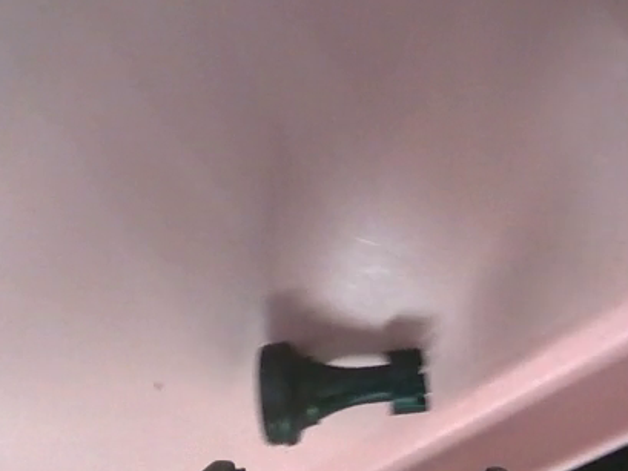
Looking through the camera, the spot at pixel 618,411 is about 9.4 cm away.
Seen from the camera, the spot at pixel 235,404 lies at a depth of 11.8 cm.
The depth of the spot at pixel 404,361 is 10.4 cm.
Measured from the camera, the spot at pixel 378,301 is 10.1 cm away.
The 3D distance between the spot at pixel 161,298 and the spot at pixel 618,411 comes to 8.0 cm.
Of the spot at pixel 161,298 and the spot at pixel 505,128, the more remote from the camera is the spot at pixel 161,298.
